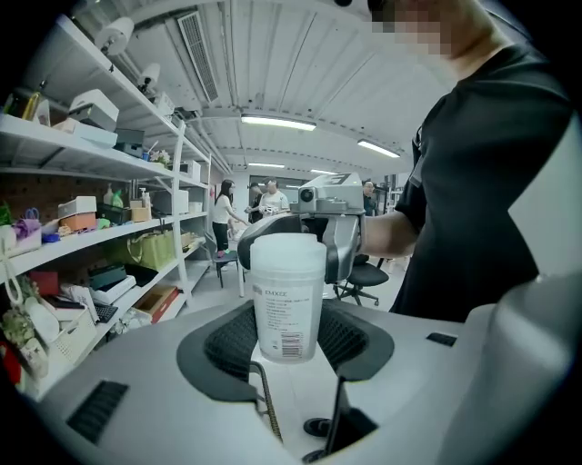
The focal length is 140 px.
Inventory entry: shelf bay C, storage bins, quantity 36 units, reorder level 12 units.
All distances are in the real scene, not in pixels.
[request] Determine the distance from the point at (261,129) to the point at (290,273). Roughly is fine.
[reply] 3.4 m.
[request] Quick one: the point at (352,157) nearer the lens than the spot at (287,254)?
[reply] No.
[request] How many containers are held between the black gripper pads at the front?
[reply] One container
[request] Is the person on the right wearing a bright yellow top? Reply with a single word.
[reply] No
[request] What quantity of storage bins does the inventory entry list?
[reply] 36 units
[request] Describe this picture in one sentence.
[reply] A gripper with dark pads holds a pale cylindrical container with a printed label in a workshop-like room, with cluttered white shelves on the left, a person in dark clothing on the right and other people in the background.
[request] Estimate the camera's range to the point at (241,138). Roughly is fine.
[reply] 2.9 m.
